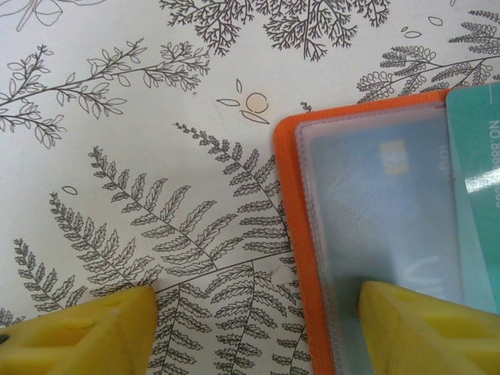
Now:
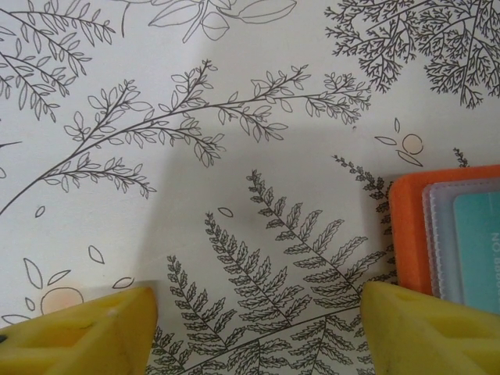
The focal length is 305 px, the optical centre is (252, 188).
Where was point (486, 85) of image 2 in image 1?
[329, 36]
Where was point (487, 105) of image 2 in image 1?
[332, 56]
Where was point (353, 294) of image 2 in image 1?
[206, 260]
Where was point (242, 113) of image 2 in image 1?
[80, 93]
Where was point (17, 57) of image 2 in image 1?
out of view
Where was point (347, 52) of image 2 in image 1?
[182, 21]
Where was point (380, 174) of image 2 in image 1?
[225, 136]
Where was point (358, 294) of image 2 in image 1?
[211, 260]
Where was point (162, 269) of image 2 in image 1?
[9, 253]
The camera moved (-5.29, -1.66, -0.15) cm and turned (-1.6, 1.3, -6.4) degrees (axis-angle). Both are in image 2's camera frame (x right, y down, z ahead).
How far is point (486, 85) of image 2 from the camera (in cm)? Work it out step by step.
In image 1: (329, 36)
Lens distortion: small
Without the rotation = (329, 36) rotated by (1.6, -1.3, 6.4) degrees = (340, 35)
Shift in x = 340 − 486 = -146 px
Pixels from centre = 340 − 252 = 88 px
Depth = (focal length × move right − pixels from centre × move ahead) ÷ shift = (305 × (-5.29) − 88 × (-0.15)) ÷ (-146) = (-1613.45 − (-13.2)) ÷ (-146) = -1600.25 ÷ (-146) = 11.0 cm
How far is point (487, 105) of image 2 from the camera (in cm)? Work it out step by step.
In image 1: (332, 56)
Lens distortion: small
Without the rotation = (332, 56) rotated by (1.6, -1.3, 6.4) degrees = (340, 56)
Shift in x = 340 − 487 = -147 px
Pixels from centre = 340 − 252 = 88 px
Depth = (focal length × move right − pixels from centre × move ahead) ÷ shift = (305 × (-5.29) − 88 × (-0.15)) ÷ (-147) = (-1613.45 − (-13.2)) ÷ (-147) = -1600.25 ÷ (-147) = 10.9 cm
